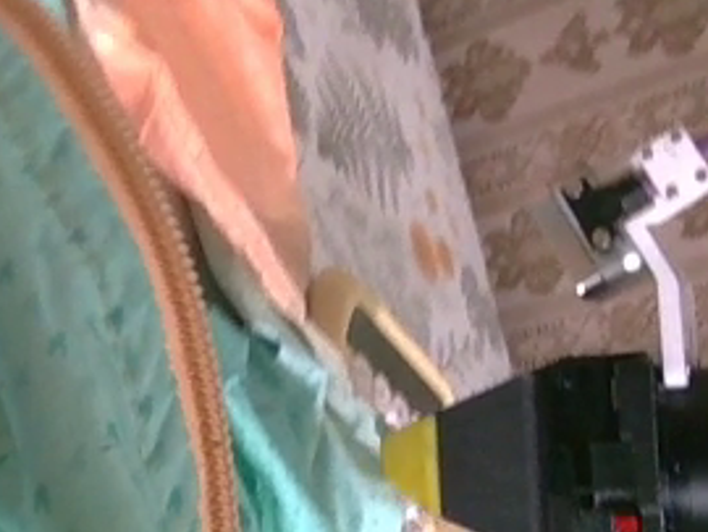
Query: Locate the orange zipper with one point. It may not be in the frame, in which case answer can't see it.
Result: (x=174, y=289)
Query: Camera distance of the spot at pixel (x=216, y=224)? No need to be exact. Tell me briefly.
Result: Estimated at 14 in.
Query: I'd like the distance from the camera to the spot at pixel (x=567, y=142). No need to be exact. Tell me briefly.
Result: The spot at pixel (x=567, y=142) sits about 32 in away.
